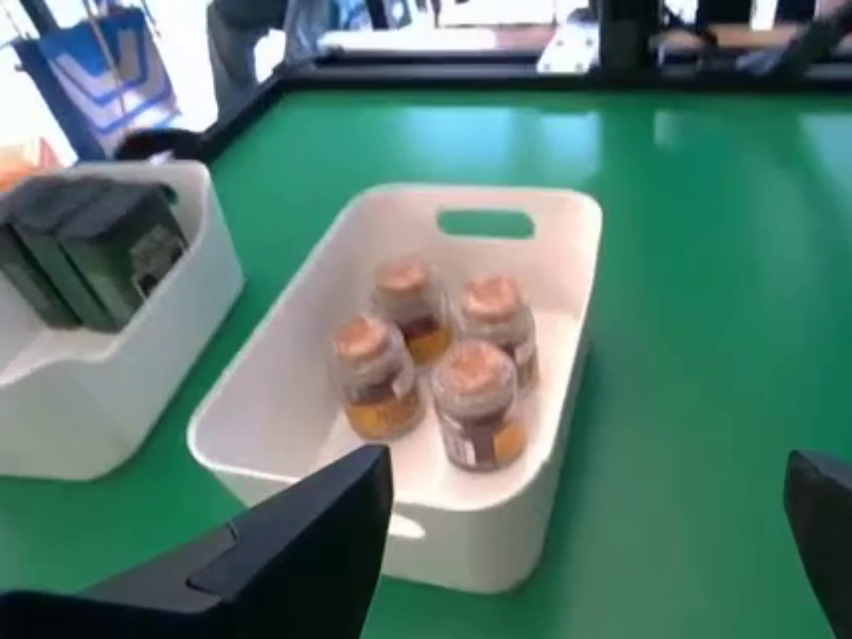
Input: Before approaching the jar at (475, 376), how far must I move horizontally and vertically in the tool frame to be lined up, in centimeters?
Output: 2.8 centimeters left, 4.6 centimeters down
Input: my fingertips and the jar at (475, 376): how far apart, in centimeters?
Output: roughly 17.7 centimeters
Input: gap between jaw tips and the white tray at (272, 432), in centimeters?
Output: roughly 22.5 centimeters
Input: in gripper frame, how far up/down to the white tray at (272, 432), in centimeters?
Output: 7.5 centimeters down
